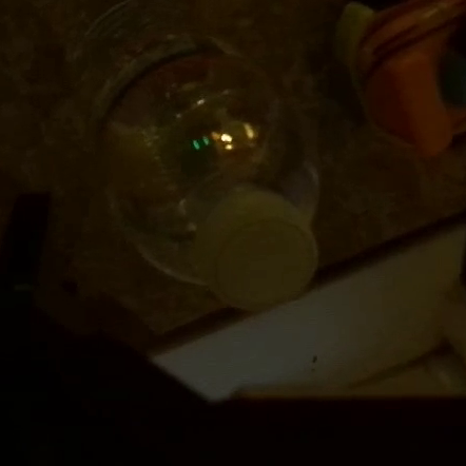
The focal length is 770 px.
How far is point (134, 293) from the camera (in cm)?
40.3
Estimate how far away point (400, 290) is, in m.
0.479
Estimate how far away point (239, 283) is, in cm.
18.0
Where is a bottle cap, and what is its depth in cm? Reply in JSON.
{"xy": [253, 247], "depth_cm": 17.8}
